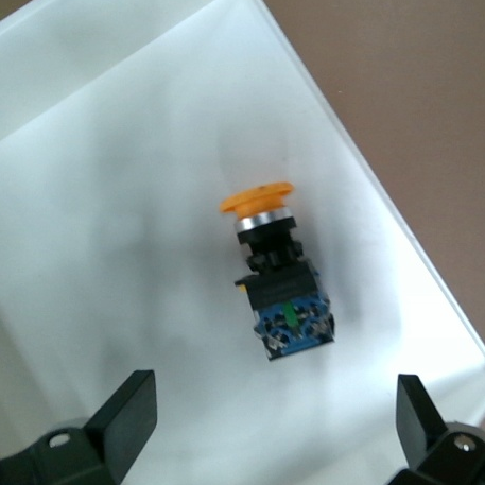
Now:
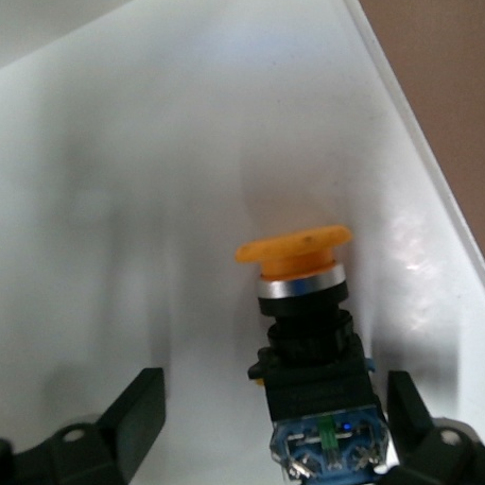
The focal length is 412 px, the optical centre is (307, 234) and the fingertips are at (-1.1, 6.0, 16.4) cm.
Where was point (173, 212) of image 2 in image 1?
[178, 195]
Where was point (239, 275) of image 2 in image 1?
[226, 226]
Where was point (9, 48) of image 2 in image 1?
[56, 93]
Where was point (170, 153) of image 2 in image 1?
[171, 155]
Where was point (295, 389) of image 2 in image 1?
[265, 288]
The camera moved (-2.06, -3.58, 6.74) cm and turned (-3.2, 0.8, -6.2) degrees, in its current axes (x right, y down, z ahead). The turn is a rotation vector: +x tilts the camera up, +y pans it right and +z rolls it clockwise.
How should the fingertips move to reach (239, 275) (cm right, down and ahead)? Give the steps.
In image 1: (226, 226)
Lens distortion: small
Without the rotation = (226, 226) rotated by (3.2, -0.8, 6.2) degrees = (222, 194)
Parallax in y = 194 - 275 = -81 px
Pixels from centre = 194 - 234 = -40 px
Depth = (focal length · move down - pixels from centre · move ahead) / parallax = (412 · (-3.58) - (-40) · 6.74) / (-81) = (-1474.96 - (-269.6)) / (-81) = -1205.36 / (-81) = 14.9 cm
Right of the camera = (x - centre x) · depth / focal length = (239 - 307) · 14.9 / 412 = -2.5 cm
Down from the camera = (y - centre y) · depth / focal length = (275 - 234) · 14.9 / 412 = 1.5 cm
From the fingertips = (right, down, depth) - fingertips = (-2.5, 1.5, 14.9) - (-1.1, 6.0, 16.4) = (-1.4, -4.5, -1.5) cm
Between the fingers? no
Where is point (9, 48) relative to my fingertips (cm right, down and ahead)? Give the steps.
In image 1: (56, 93)
Lens distortion: small
Without the rotation = (56, 93) rotated by (3.2, -0.8, 6.2) degrees = (61, 38)
Parallax in x = 61 - 9 = 52 px
Pixels from centre = 61 - 307 = -246 px
Depth = (focal length · move right - pixels from centre · move ahead) / parallax = (412 · (-2.06) - (-246) · 6.74) / 52 = (-848.72 - (-1658.04)) / 52 = 809.32 / 52 = 15.6 cm
Right of the camera = (x - centre x) · depth / focal length = (9 - 307) · 15.6 / 412 = -11.3 cm
Down from the camera = (y - centre y) · depth / focal length = (48 - 234) · 15.6 / 412 = -7.0 cm
From the fingertips = (right, down, depth) - fingertips = (-11.3, -7.0, 15.6) - (-1.1, 6.0, 16.4) = (-10.2, -13.0, -0.8) cm
Between the fingers? no
